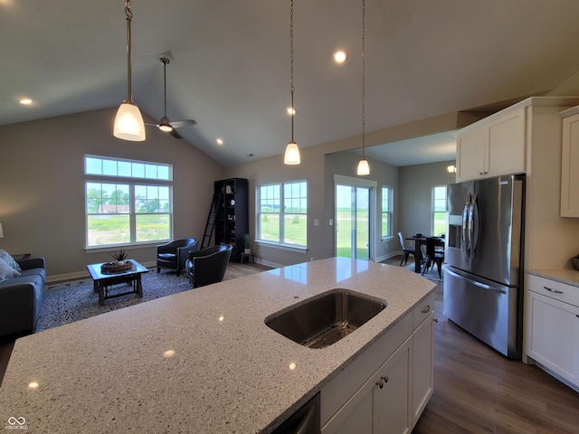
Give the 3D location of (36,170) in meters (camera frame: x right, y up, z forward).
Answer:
(-4.78, 0.88, 4.63)

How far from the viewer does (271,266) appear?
6016 millimetres

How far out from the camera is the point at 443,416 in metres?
1.74

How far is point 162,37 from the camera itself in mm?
3350

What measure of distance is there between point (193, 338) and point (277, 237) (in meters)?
5.00

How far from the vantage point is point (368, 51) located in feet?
9.16

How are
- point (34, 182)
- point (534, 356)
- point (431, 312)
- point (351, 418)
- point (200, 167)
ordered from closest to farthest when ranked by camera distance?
point (351, 418), point (431, 312), point (534, 356), point (34, 182), point (200, 167)

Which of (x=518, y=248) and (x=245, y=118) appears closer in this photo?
(x=518, y=248)

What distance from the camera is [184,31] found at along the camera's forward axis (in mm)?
3318

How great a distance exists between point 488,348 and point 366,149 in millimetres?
4055

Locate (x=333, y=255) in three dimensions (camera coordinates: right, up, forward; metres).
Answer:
(0.90, -0.78, 5.00)

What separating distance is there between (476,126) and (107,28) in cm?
422

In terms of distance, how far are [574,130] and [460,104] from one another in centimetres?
121

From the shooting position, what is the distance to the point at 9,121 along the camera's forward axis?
4.30 meters

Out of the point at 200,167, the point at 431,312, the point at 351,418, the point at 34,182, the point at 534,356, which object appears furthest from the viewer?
the point at 200,167

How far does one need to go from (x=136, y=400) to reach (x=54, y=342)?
2.06ft

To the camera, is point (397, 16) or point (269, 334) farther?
point (397, 16)

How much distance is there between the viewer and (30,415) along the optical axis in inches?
26.0

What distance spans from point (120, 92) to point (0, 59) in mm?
2193

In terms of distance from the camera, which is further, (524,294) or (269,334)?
(524,294)

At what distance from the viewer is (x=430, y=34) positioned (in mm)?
2449

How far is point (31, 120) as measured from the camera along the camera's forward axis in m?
4.56

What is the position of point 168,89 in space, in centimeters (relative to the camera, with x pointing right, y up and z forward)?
(-235, 247, 477)
